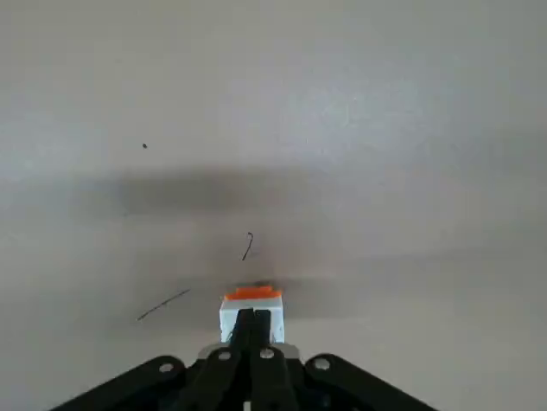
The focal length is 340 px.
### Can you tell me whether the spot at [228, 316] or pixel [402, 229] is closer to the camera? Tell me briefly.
That's the spot at [228, 316].

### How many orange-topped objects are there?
Just one

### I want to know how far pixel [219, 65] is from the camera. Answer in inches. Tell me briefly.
The camera is 8.5 in from pixel [219, 65].

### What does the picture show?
A black gripper at a small white object with an orange top, against a plain pale surface with a few dark marks.

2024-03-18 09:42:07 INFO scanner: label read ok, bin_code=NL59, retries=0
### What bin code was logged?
NL59

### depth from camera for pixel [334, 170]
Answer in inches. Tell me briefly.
The camera is 8.9 in from pixel [334, 170].

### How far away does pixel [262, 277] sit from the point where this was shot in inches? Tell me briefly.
Roughly 9.4 in.

